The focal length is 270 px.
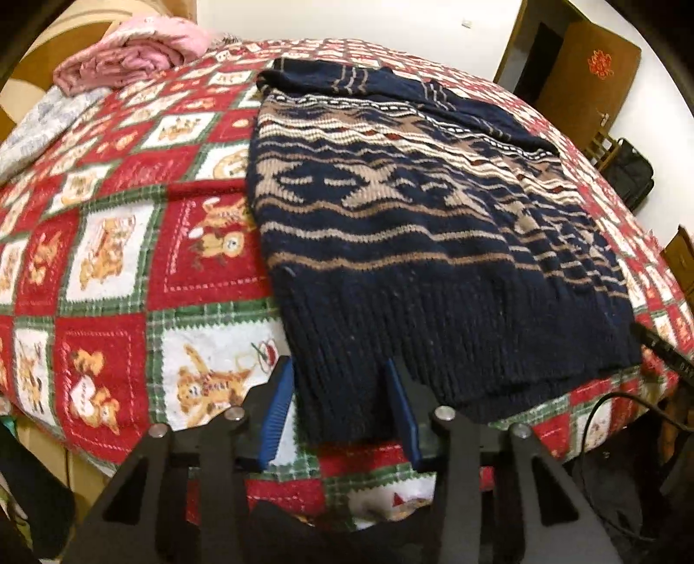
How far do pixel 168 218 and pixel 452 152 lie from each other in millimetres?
254

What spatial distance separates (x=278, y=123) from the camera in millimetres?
188

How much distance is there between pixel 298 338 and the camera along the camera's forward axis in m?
0.111

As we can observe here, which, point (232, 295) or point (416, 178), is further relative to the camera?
point (416, 178)

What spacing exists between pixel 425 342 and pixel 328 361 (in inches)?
1.83

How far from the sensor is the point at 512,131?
1.028 feet

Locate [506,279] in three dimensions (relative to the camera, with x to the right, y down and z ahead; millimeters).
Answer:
(102, -10, 139)

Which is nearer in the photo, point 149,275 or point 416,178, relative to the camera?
point 149,275

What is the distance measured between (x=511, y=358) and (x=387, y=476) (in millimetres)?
91

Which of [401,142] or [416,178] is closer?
[416,178]

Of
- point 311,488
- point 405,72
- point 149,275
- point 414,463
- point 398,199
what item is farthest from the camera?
point 405,72

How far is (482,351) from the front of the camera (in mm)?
122

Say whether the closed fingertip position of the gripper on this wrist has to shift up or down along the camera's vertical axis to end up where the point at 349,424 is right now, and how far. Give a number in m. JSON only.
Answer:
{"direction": "down", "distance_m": 0.019}

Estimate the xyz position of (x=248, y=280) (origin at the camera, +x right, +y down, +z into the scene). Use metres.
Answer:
(-0.046, -0.008, 0.128)

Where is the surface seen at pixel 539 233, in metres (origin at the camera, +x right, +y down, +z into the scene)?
(0.166, -0.052, 0.169)

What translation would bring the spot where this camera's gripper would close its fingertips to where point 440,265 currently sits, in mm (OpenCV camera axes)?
(54, -51, 4)

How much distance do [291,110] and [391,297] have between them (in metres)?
0.225

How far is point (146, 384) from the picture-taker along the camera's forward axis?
10.1 centimetres

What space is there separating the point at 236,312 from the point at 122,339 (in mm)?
71

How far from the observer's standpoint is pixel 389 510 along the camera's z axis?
0.094 meters

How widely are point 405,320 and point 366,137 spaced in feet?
0.545

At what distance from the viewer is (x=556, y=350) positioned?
0.126m

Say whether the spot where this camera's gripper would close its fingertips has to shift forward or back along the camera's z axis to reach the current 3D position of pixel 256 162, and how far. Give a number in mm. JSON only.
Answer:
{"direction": "forward", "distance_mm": 24}

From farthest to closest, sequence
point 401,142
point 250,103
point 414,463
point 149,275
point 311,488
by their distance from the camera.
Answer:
1. point 250,103
2. point 401,142
3. point 149,275
4. point 311,488
5. point 414,463

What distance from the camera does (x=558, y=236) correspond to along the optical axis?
0.595 ft

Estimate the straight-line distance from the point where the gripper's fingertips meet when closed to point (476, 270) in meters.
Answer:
0.094

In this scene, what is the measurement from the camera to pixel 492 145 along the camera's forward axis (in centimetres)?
27.7
